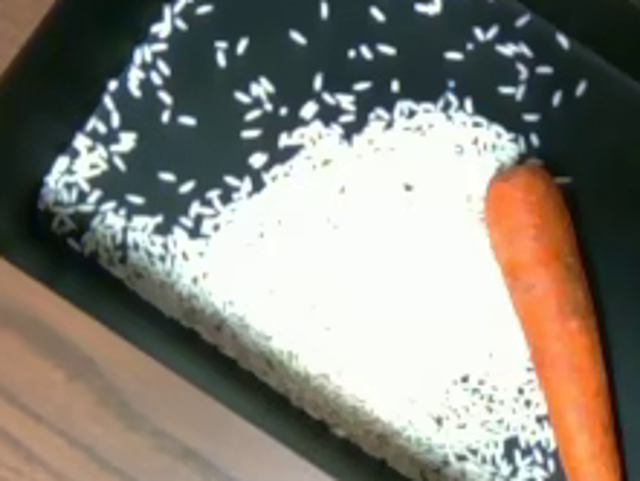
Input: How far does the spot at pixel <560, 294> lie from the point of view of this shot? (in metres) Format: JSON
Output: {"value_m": 0.315}
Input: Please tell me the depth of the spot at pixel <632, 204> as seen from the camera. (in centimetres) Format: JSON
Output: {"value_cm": 33.7}
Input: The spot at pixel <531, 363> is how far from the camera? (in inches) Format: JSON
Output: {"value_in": 13.1}
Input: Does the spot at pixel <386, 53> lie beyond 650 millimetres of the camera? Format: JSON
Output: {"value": false}
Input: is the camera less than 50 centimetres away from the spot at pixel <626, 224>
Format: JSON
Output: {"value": true}
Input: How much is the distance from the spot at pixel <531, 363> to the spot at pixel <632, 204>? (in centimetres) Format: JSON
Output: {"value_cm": 7.0}
